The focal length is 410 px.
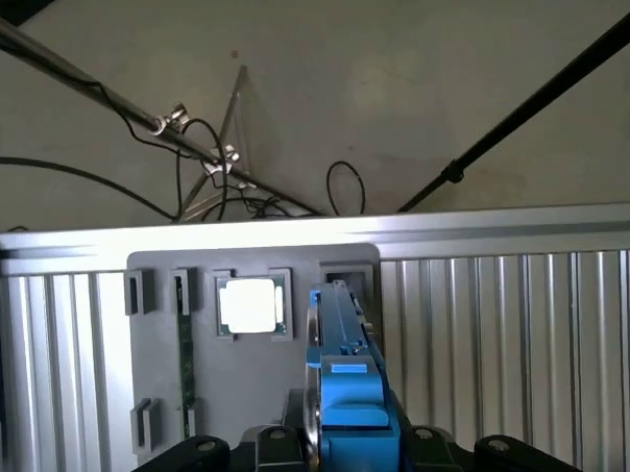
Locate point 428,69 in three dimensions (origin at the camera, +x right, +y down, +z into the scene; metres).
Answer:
(0.320, -0.472, 1.172)

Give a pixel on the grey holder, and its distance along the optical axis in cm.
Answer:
(160, 302), 33.5 cm

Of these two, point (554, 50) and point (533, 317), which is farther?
point (554, 50)

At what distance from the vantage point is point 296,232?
337 millimetres

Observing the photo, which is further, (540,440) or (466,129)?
(466,129)

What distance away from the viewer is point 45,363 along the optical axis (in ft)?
1.13

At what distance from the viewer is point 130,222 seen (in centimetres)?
117.3

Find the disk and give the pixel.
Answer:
(312, 393)

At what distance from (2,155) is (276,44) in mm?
871

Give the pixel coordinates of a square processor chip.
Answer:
(252, 304)

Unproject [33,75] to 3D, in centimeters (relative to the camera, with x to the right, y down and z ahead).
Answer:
(-82.8, -47.3, 119.5)

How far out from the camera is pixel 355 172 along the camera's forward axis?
116.6 centimetres

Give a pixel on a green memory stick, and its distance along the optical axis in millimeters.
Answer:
(185, 356), 320 millimeters

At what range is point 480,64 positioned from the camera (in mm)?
1169

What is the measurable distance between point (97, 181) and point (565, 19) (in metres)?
1.41

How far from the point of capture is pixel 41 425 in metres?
0.34

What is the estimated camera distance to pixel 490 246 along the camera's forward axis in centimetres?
33.5

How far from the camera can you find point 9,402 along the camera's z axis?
34.5 centimetres

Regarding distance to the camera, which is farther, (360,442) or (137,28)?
(137,28)

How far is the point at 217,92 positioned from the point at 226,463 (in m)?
1.20

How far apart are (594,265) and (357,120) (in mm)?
914
